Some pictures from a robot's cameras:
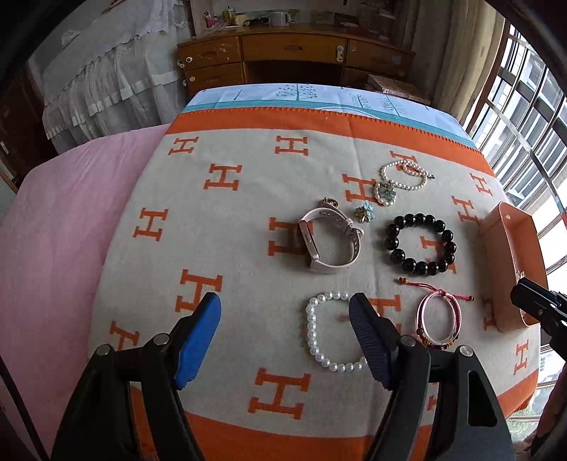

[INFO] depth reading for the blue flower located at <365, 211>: 220 mm
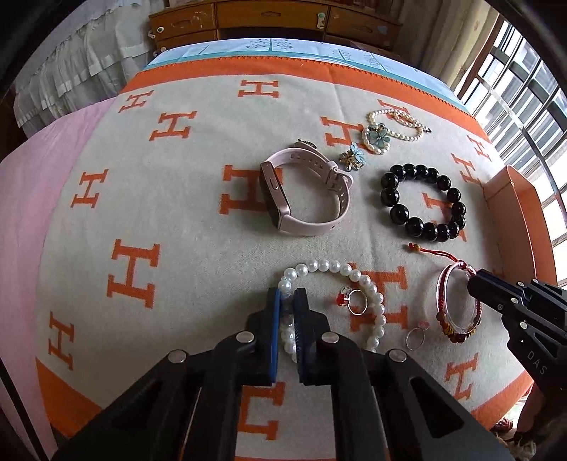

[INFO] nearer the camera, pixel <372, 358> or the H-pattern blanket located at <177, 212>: pixel <372, 358>
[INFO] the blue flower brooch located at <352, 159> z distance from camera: 161 mm
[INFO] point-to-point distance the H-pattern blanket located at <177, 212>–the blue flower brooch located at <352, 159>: 141 mm
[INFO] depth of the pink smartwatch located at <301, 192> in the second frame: 156 mm
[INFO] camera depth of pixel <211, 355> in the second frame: 65 mm
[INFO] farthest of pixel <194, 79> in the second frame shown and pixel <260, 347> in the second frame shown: pixel <194, 79> in the second frame shown
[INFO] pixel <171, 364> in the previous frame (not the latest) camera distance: 63 mm
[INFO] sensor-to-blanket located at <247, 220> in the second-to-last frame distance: 231 mm
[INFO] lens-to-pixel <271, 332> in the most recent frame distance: 82 mm
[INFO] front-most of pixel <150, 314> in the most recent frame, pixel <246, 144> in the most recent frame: pixel <150, 314> in the most recent frame
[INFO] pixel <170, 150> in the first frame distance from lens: 298 mm
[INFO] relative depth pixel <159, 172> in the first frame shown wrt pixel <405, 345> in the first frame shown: 208 mm
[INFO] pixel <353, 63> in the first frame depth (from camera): 738 mm
